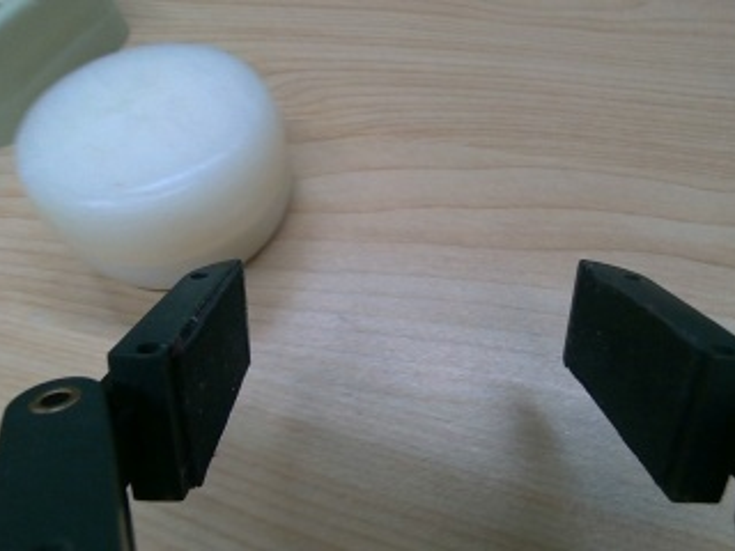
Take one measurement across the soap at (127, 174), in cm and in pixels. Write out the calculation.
Physical size ≈ 6.0 cm
Edges: (38, 206), (281, 121)
Size in the image = √((281 - 38)² + (206 - 121)²) = 257 px
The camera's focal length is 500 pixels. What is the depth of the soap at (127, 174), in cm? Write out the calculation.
Distance from the camera = focal length × physical size / size in the image = 500 × 6.0 / 257 = 11.7 cm
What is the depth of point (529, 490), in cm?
10.8
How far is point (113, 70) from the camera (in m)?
0.13
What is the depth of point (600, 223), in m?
0.14
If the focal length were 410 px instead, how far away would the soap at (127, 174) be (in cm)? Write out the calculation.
Distance from the camera = focal length × physical size / size in the image = 410 × 6.0 / 257 = 9.6 cm
